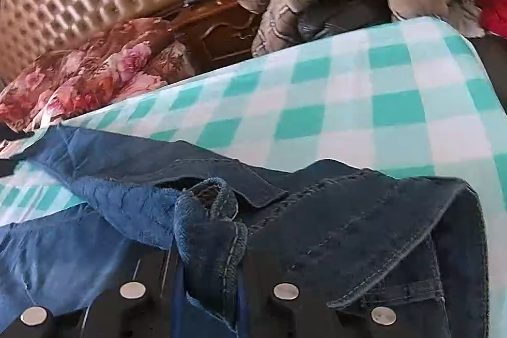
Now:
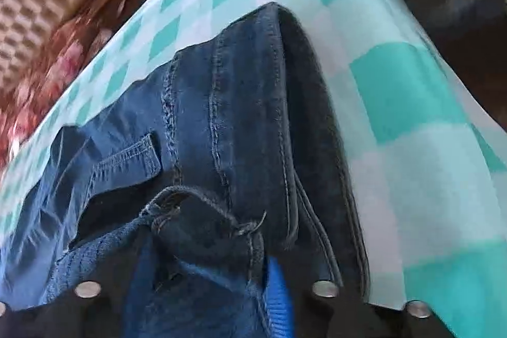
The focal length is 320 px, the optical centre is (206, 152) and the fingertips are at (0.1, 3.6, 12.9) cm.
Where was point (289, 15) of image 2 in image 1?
[474, 202]
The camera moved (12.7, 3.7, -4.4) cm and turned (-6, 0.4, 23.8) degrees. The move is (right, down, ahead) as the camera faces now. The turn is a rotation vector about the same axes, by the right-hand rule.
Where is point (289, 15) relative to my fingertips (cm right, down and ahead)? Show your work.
In image 1: (474, 202)
Lens distortion: too large to triangulate
Depth by eye ~ 19.5 cm
Right of the camera ~ 5.6 cm
Down from the camera ~ -9.1 cm
Offset = (right, down, depth) - fingertips = (5.6, -9.1, 19.5) - (0.1, 3.6, 12.9) = (5.5, -12.7, 6.6) cm
Would the fingertips close on that exact spot? no
